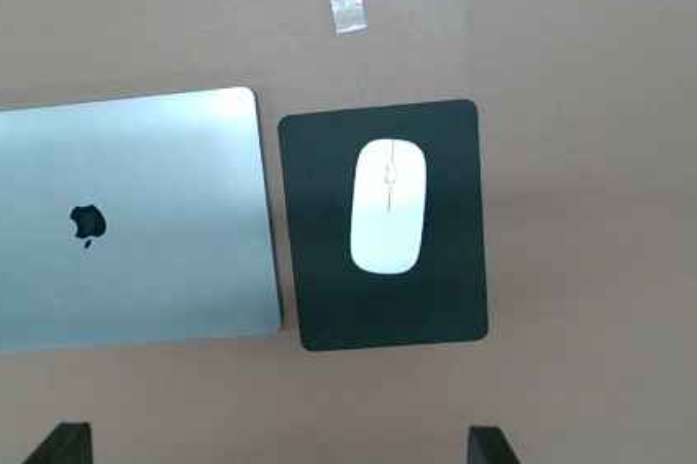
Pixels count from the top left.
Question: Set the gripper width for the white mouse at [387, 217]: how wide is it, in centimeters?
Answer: 5.8

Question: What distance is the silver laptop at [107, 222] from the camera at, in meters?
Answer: 0.544

